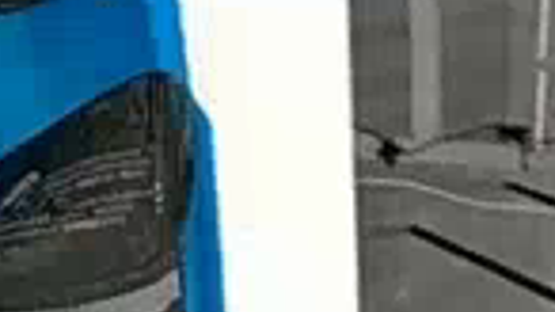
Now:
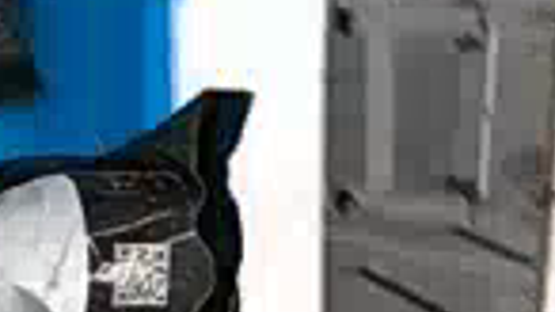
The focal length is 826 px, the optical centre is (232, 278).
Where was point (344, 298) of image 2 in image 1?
[394, 257]
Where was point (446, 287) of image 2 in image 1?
[504, 245]
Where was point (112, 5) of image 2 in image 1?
out of view
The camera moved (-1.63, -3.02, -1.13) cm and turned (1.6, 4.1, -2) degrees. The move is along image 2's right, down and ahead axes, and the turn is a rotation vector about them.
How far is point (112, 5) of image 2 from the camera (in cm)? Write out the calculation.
In image 1: out of view, so can't triangulate
Depth by eye ≈ 29.7 cm
